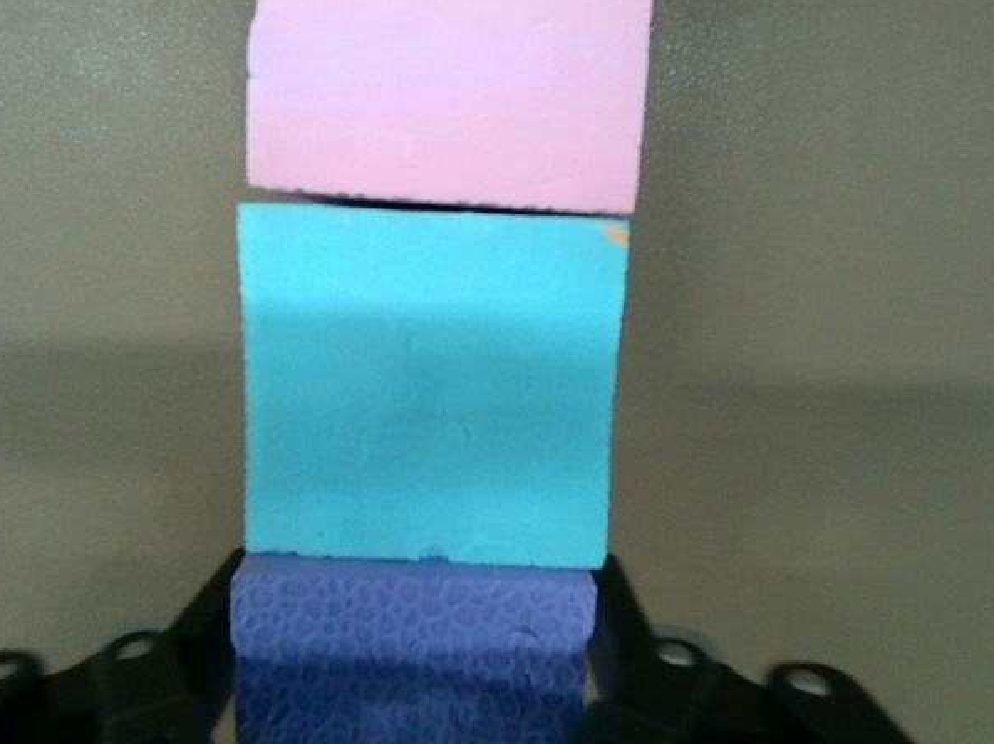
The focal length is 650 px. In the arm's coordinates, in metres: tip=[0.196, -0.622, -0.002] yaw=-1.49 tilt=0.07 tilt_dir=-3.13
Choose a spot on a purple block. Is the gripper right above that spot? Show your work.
Purple block: pixel (357, 651)
Going straight down, the gripper lands at: (427, 580)
Offset right in the picture ≈ -0.006 m
Offset up in the picture ≈ 0.022 m (measured in the arm's xy plane; from this camera angle, the point appears below the landing spot)
Picture right, in the arm's axes = (cos(yaw), sin(yaw)) = (cos(-1.49), sin(-1.49)) = (0.081, -0.997)
Picture up, in the arm's axes = (-sin(yaw), cos(yaw)) = (0.997, 0.081)
Move = offset right · picture right + offset up · picture up = -0.006 · (0.081, -0.997) + 0.022 · (0.997, 0.081) = (0.021, 0.008) m
Target = tip + move = (0.196, -0.622) + (0.021, 0.008) = (0.217, -0.614) m
Length of the move = √(0.021² + 0.008²) = 0.022 m
Lined up (within 0.02 m)? 0.022 ≥ 0.02, so no
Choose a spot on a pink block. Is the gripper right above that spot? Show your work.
Pink block: pixel (458, 72)
Going straight down, the gripper lands at: (427, 580)
Offset right in the picture ≈ 0.012 m
Offset up in the picture ≈ 0.112 m
Picture right, in the arm's axes = (cos(yaw), sin(yaw)) = (cos(-1.49), sin(-1.49)) = (0.081, -0.997)
Picture up, in the arm's axes = (-sin(yaw), cos(yaw)) = (0.997, 0.081)
Move = offset right · picture right + offset up · picture up = 0.012 · (0.081, -0.997) + 0.112 · (0.997, 0.081) = (0.113, -0.003) m
Target = tip + move = (0.196, -0.622) + (0.113, -0.003) = (0.309, -0.625) m
Length of the move = √(0.113² + (-0.003)²) = 0.113 m
Lined up (within 0.02 m)? 0.113 ≥ 0.02, so no
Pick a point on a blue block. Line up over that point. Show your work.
Blue block: pixel (433, 351)
Going straight down, the gripper lands at: (427, 580)
Offset right in the picture ≈ 0.007 m
Offset up in the picture ≈ 0.071 m
Picture right, in the arm's axes = (cos(yaw), sin(yaw)) = (cos(-1.49), sin(-1.49)) = (0.081, -0.997)
Picture up, in the arm's axes = (-sin(yaw), cos(yaw)) = (0.997, 0.081)
Move = offset right · picture right + offset up · picture up = 0.007 · (0.081, -0.997) + 0.071 · (0.997, 0.081) = (0.071, -0.001) m
Target = tip + move = (0.196, -0.622) + (0.071, -0.001) = (0.267, -0.623) m
Length of the move = √(0.071² + (-0.001)²) = 0.071 m
Lined up before the move (within 0.02 m)? 0.071 ≥ 0.02, so no
